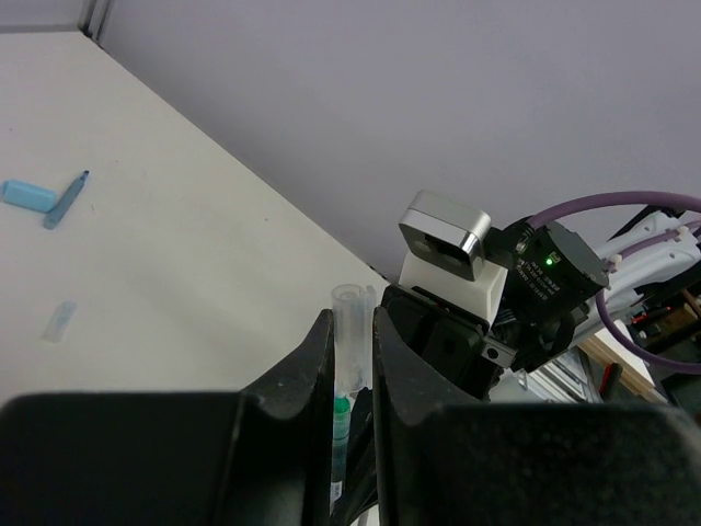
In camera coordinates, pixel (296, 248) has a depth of 67.8 centimetres.
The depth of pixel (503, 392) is 77.9 centimetres.
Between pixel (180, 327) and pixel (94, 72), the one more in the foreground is pixel (180, 327).
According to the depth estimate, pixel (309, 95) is 72.1 centimetres from the camera.
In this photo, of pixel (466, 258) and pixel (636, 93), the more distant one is pixel (636, 93).
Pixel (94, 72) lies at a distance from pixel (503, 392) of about 85.9 centimetres.
